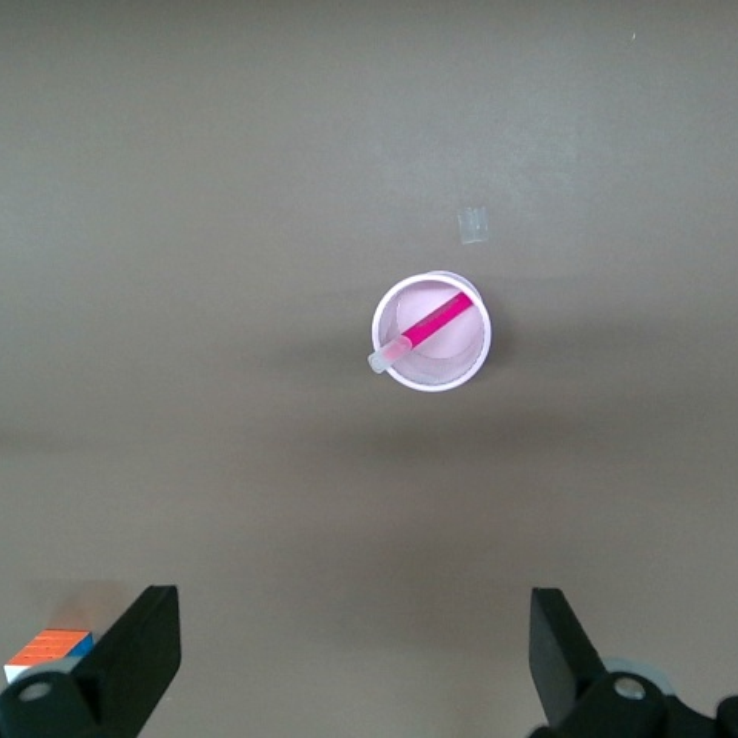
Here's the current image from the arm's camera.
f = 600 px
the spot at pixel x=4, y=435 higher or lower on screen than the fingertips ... higher
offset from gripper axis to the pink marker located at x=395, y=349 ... right by 1.0 cm, up by 5.6 cm
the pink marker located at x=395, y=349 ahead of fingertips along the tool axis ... 29.9 cm
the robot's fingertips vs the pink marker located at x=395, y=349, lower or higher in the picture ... lower
